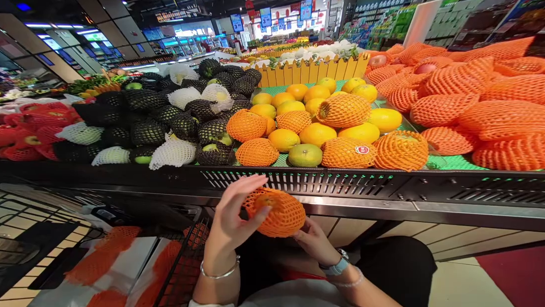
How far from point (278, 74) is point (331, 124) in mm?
543

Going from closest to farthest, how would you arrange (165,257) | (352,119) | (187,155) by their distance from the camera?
(352,119) → (187,155) → (165,257)

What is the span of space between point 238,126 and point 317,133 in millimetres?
180

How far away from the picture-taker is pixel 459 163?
0.35 m

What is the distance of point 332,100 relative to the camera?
0.33 m

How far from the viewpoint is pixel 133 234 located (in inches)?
21.50

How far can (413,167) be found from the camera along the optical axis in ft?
0.98

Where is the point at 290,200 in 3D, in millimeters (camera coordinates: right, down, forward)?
(28, 100, 248)

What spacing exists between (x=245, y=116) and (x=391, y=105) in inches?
17.43

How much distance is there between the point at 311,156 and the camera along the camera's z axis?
1.044 ft

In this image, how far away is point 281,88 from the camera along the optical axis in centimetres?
60.2

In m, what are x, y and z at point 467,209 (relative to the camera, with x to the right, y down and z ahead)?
(0.442, 0.170, 0.376)

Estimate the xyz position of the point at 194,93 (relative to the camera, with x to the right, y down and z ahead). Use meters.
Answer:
(-0.248, -0.251, 0.488)

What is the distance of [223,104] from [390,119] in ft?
1.43

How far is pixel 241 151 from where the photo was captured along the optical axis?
0.36 m

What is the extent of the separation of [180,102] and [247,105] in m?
0.20

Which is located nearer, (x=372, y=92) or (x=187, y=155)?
(x=187, y=155)

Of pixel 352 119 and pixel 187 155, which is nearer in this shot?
pixel 352 119

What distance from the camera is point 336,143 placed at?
1.036 ft

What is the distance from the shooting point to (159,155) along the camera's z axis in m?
0.36

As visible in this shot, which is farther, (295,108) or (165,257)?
(165,257)

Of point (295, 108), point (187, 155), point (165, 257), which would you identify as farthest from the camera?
point (165, 257)

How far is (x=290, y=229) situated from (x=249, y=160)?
18.6cm
